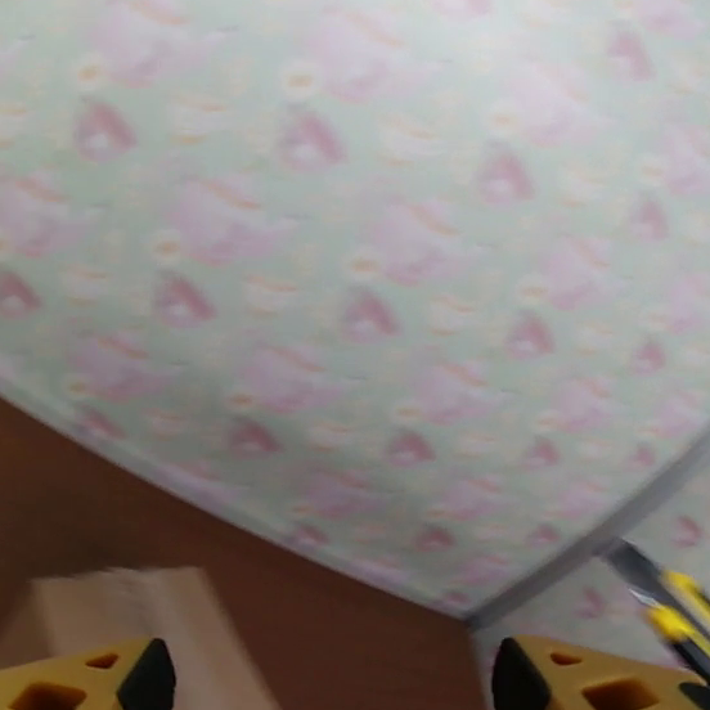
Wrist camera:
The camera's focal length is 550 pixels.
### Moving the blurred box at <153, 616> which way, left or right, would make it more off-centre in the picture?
Left.

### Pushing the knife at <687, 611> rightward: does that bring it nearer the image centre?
No.

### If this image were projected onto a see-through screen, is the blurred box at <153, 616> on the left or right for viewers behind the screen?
Right.

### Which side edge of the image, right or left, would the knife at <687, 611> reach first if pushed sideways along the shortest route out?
Right.

